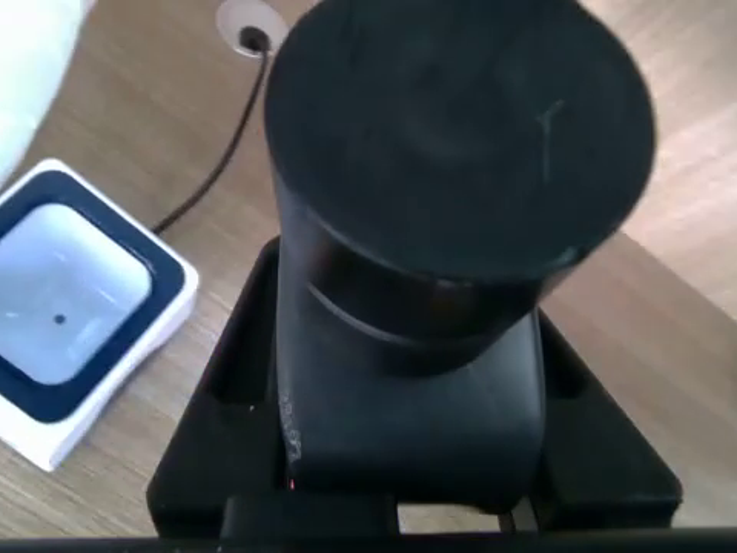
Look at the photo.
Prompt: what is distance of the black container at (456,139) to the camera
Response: approx. 4.5 centimetres

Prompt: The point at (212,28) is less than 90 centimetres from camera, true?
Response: yes

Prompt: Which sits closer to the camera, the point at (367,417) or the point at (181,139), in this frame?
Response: the point at (367,417)

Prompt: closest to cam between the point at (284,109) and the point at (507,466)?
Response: the point at (284,109)

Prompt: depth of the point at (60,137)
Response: approx. 29.6 centimetres

